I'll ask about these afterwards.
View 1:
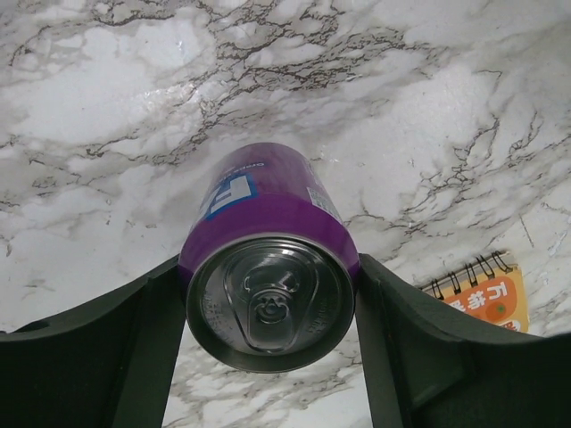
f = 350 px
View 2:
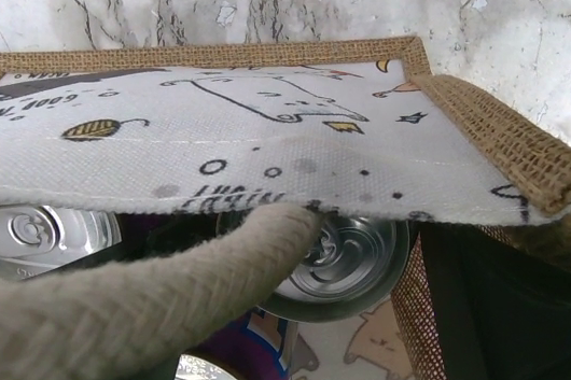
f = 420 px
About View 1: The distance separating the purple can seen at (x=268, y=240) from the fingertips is 4.5 centimetres.
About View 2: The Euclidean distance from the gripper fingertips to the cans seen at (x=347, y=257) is 3.3 centimetres.
